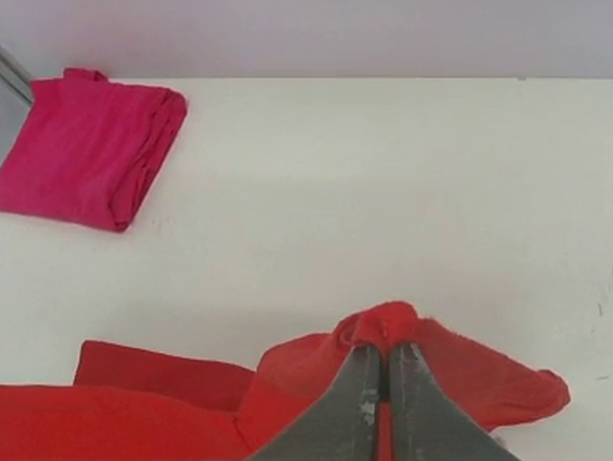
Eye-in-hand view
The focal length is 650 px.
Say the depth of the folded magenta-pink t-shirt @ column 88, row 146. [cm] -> 90.6
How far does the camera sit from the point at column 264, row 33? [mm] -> 824
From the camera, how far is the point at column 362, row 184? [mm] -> 766
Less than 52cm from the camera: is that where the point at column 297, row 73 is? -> No
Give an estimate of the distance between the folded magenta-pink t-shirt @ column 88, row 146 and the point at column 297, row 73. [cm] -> 29.3
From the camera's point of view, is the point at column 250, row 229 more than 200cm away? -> No
